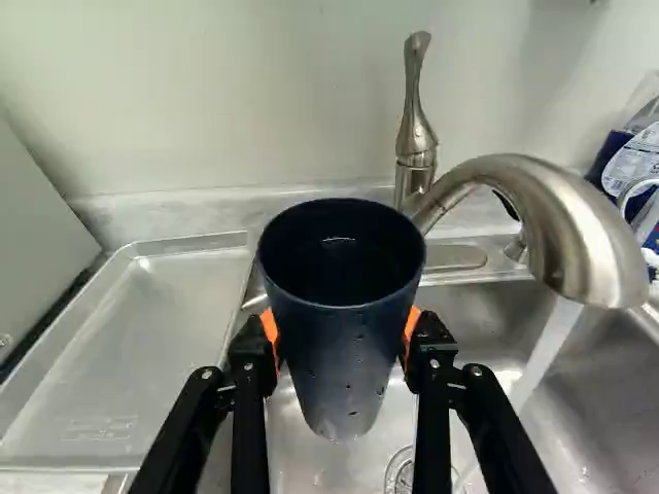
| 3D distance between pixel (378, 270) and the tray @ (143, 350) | 30.8 cm |
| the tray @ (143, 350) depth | 28.9 cm |
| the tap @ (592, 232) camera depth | 12.0 cm |
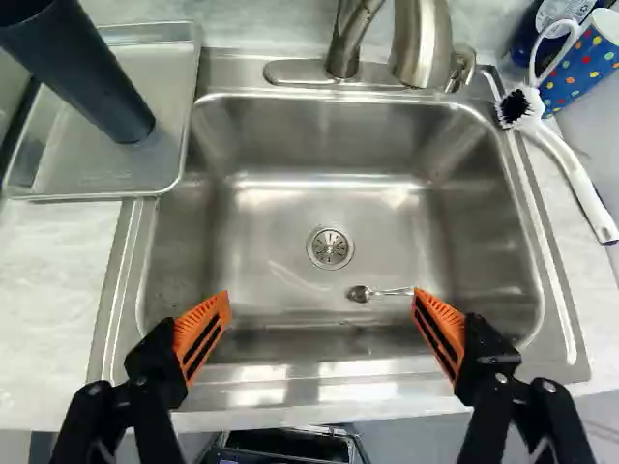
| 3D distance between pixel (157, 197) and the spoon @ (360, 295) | 41.0 cm |
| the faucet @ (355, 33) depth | 29.7 cm |
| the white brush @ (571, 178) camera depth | 36.7 cm |
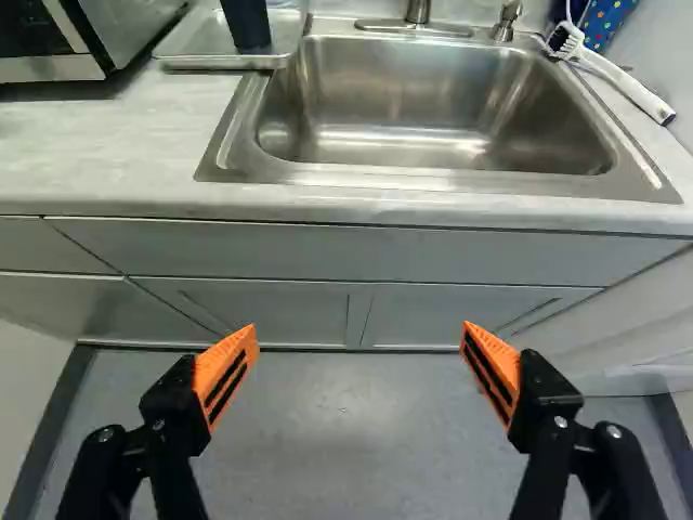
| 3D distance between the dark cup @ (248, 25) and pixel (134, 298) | 57.7 cm |
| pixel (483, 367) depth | 14.9 cm |
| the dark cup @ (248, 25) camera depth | 43.2 cm |
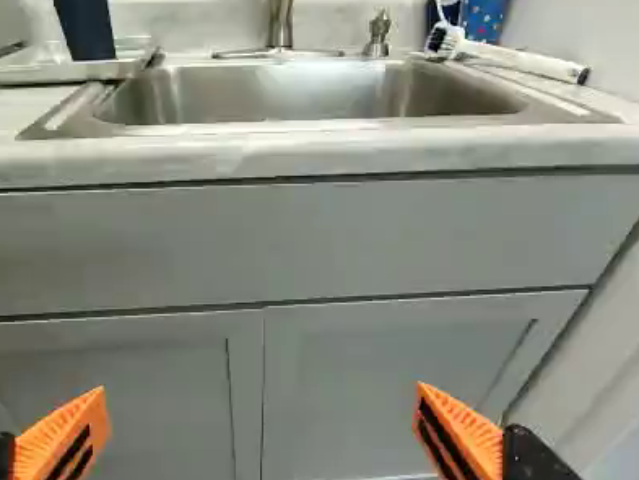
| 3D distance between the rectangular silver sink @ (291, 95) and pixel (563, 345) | 65.3 cm |
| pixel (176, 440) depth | 59.4 cm |
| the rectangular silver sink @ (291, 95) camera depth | 82.4 cm |
